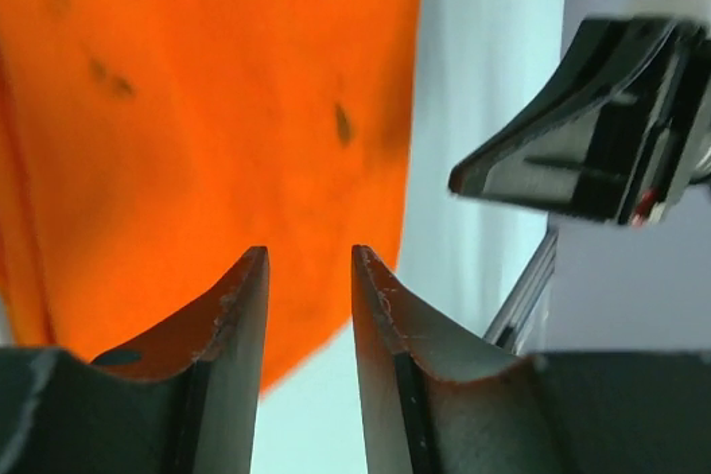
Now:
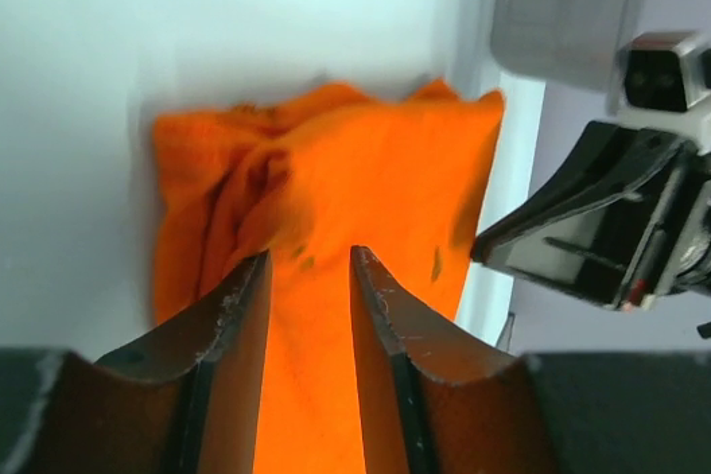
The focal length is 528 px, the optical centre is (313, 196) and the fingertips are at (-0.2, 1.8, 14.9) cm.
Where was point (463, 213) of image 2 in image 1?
[384, 68]
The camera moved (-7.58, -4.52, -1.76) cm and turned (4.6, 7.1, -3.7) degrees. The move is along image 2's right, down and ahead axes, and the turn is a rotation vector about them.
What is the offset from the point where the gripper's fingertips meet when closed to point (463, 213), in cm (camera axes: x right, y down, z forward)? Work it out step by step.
In image 1: (384, 68)
Lens distortion: small
Without the rotation = (384, 68) rotated by (-4.6, -7.1, 3.7) degrees = (324, 116)
Shift in x = 324 - 463 = -139 px
Pixels from centre = 324 - 313 = 11 px
Depth = (focal length × move right - pixels from centre × move ahead) / shift = (528 × (-7.58) - 11 × (-1.76)) / (-139) = (-4002.24 - (-19.36)) / (-139) = -3982.88 / (-139) = 28.7 cm
Right of the camera = (x - centre x) × depth / focal length = (463 - 313) × 28.7 / 528 = 8.2 cm
Down from the camera = (y - centre y) × depth / focal length = (213 - 196) × 28.7 / 528 = 0.9 cm
From the fingertips = (right, down, depth) - fingertips = (8.2, 0.9, 28.7) - (-0.2, 1.8, 14.9) = (8.4, -0.9, 13.8) cm
Would the fingertips close on that exact spot? no
